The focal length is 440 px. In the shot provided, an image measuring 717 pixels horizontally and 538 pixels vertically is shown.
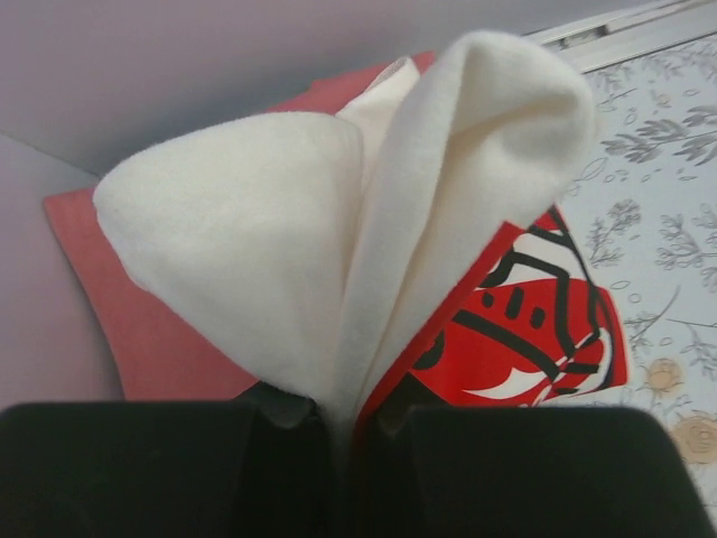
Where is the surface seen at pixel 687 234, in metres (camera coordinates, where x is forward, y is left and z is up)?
(0.266, -0.207, 0.023)

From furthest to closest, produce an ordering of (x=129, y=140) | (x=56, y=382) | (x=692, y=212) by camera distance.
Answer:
(x=129, y=140)
(x=692, y=212)
(x=56, y=382)

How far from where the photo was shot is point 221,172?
3.27 inches

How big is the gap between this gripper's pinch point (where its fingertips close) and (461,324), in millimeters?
83

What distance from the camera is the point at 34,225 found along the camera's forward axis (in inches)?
10.27

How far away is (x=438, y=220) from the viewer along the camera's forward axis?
0.080 m

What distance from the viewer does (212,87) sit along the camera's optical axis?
27.0cm

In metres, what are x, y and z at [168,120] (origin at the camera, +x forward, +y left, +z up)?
(0.291, 0.121, 0.101)

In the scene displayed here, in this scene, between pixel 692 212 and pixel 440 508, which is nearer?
pixel 440 508

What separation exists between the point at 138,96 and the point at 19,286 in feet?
0.419

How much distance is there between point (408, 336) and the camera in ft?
0.261

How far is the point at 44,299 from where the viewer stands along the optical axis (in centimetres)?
25.3

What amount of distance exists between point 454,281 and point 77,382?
264 mm

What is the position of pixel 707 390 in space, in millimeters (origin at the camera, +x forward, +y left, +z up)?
(254, -209, -69)

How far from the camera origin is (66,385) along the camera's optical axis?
9.90 inches

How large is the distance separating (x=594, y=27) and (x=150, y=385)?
0.373m

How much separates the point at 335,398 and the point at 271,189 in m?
0.042

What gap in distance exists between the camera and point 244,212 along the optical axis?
0.276 feet

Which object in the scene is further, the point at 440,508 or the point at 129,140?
the point at 129,140

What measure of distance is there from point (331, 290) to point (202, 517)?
2.28 inches

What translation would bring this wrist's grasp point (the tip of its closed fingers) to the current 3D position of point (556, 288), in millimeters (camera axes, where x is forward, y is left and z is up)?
(75, -107, 10)

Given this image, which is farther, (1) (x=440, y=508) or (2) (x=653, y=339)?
(2) (x=653, y=339)

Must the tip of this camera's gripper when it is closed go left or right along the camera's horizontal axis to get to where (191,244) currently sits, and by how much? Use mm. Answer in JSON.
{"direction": "left", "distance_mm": 28}

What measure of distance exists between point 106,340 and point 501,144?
0.295 metres

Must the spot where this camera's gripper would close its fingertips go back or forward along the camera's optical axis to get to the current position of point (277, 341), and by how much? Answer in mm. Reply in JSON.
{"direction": "back", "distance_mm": 62}

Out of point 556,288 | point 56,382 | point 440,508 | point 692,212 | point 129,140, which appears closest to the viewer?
point 440,508

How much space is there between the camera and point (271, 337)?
0.088 m
